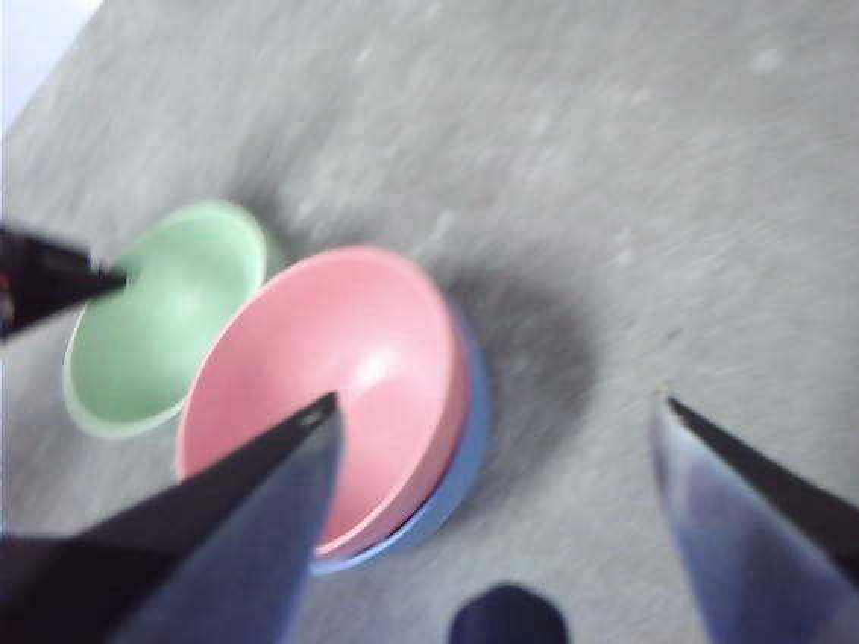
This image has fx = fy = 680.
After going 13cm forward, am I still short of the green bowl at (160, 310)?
Yes
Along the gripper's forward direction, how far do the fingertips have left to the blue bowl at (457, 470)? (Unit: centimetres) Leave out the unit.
13
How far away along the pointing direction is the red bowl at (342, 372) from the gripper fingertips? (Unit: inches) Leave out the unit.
9
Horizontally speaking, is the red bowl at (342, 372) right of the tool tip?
No
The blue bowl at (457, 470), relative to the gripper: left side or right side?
left
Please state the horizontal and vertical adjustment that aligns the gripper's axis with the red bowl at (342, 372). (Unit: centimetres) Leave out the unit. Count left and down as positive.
(9, 12)
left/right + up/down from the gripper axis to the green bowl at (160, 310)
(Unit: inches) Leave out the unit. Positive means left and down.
(9, 5)
